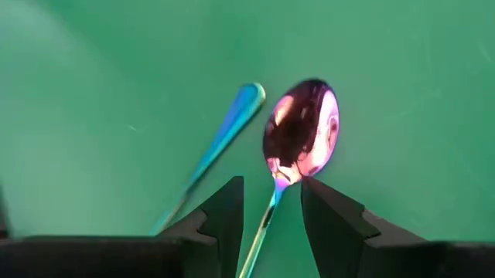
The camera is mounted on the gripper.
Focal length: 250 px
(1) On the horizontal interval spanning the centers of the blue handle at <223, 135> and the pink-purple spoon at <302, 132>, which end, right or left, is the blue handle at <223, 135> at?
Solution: Left.
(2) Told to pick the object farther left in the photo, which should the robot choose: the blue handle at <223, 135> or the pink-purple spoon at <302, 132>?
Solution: The blue handle.
